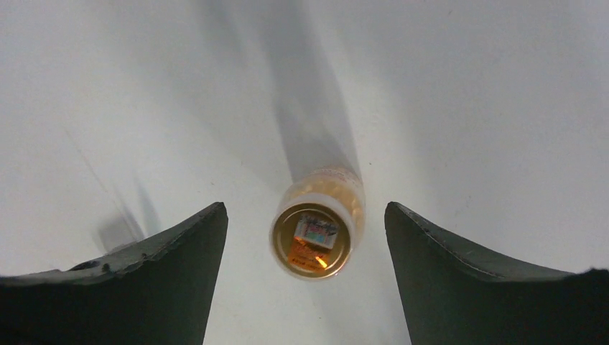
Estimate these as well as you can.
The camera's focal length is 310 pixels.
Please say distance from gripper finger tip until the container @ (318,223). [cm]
Roughly 1.4 cm.
